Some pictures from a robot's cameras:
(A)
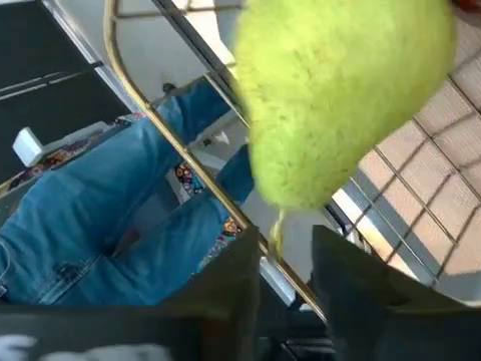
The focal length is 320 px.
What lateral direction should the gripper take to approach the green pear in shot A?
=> Right
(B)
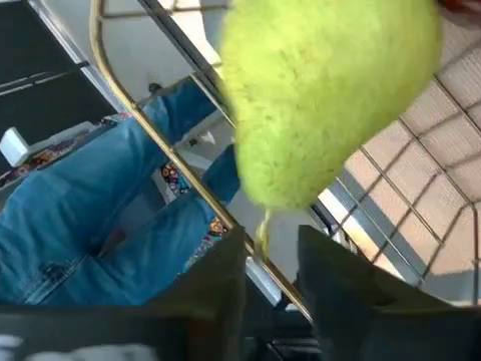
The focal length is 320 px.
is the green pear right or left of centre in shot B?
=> Right
